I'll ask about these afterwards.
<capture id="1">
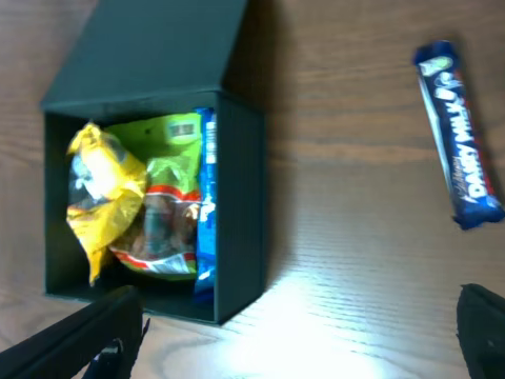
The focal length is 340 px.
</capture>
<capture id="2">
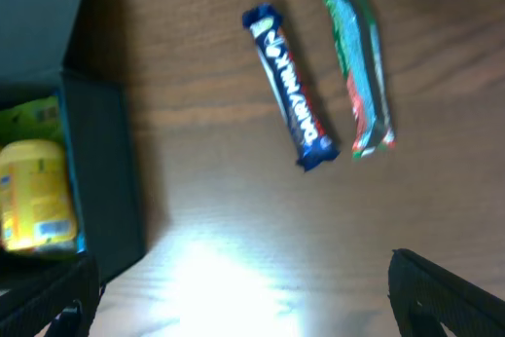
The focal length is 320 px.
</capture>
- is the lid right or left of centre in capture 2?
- left
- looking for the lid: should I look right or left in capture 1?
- left
